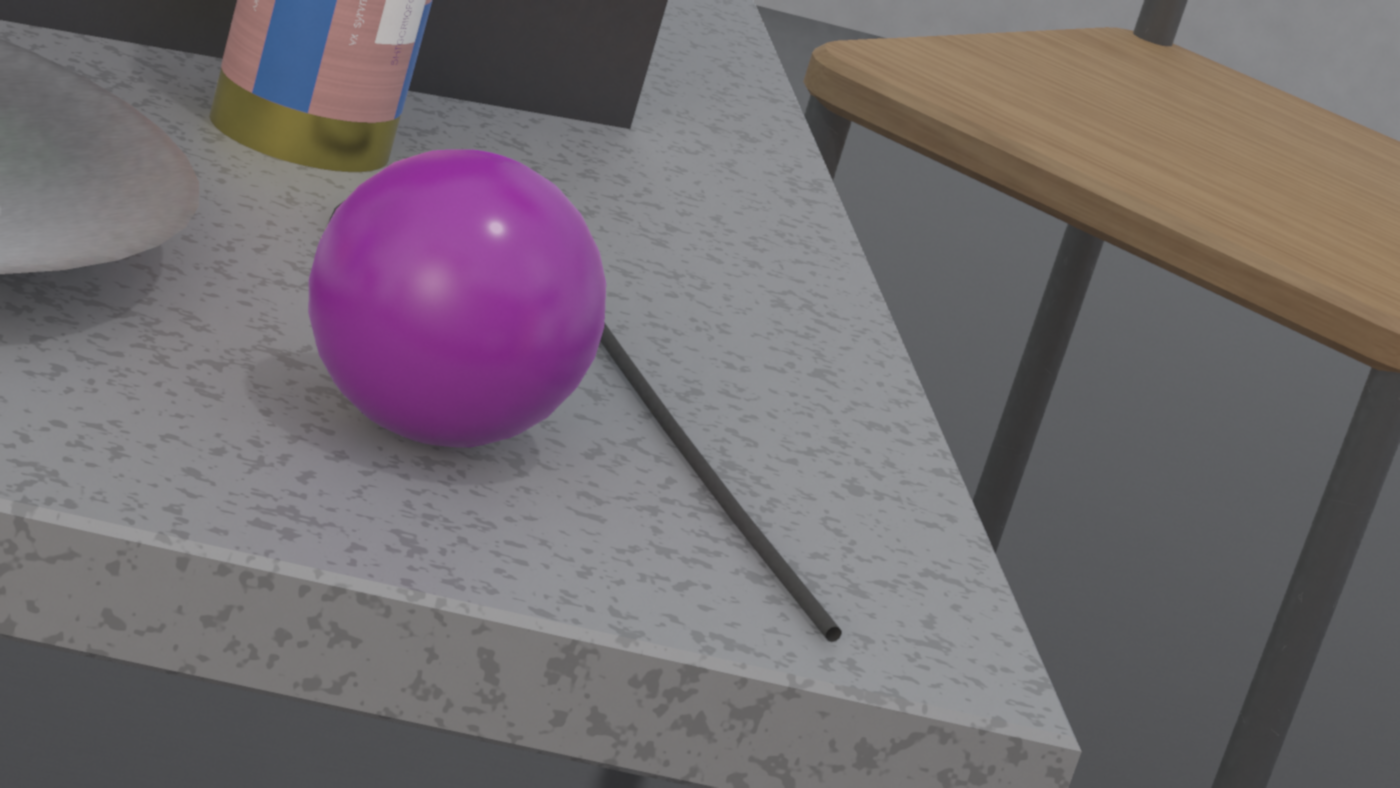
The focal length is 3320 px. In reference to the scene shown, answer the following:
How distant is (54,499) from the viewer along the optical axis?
0.664m

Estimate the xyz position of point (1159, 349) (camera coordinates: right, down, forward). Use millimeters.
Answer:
(447, -43, 3224)

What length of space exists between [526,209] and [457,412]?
4.7cm

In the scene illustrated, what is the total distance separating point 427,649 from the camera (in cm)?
67.6

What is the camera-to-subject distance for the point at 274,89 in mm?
907

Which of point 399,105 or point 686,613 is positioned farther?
point 399,105

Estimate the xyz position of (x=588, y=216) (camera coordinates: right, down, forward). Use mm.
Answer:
(-32, -51, 946)

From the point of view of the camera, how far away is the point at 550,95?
103.1 cm

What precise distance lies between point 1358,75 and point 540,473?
364.4 centimetres

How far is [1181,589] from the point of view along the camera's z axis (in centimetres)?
262.1

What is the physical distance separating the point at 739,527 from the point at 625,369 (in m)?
0.087

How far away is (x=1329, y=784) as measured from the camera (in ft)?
7.677

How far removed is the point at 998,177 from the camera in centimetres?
185.6

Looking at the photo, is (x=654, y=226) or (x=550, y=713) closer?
(x=550, y=713)

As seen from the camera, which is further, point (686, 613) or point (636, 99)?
point (636, 99)

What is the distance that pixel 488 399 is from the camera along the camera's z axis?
72.0 centimetres

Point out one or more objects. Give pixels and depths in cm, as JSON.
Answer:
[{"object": "ball", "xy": [457, 298], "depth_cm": 71.0}]

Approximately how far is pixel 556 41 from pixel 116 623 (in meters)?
0.395
